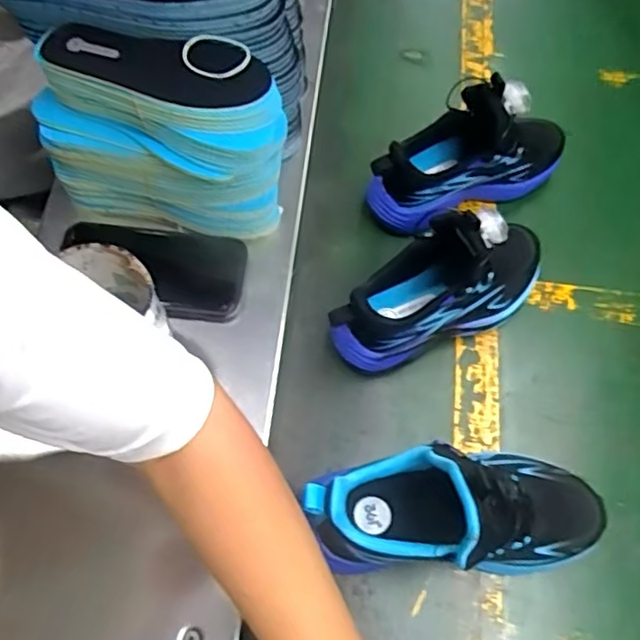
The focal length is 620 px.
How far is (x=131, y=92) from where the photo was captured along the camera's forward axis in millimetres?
459

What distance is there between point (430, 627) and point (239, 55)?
0.460 meters

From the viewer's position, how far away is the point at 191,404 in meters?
0.313

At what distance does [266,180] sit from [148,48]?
136 mm

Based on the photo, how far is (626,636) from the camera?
18.46 inches

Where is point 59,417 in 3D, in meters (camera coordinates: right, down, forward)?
(-0.118, 0.044, 0.280)

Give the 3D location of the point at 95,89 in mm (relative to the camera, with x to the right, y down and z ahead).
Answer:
(-171, -176, 471)

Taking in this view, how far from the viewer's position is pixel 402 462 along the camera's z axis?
1.393 ft

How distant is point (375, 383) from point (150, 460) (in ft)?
0.876

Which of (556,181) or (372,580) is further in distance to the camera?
(556,181)

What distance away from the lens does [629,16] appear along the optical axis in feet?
2.457

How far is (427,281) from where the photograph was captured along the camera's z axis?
1.779 feet

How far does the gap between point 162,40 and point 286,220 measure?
20.3cm

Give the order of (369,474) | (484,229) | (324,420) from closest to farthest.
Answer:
(369,474), (484,229), (324,420)

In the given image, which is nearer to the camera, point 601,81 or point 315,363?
point 315,363

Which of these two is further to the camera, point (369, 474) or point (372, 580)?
point (372, 580)

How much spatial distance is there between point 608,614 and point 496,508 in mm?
187

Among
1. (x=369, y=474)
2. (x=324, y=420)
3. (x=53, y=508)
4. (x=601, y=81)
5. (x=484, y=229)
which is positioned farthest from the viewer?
(x=601, y=81)

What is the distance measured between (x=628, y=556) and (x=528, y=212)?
1.107 feet

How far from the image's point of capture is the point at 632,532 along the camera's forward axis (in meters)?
0.500

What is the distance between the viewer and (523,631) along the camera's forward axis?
0.466 m

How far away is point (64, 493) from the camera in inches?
23.91

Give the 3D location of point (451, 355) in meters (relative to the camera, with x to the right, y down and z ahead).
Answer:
(0.119, 0.032, 0.559)
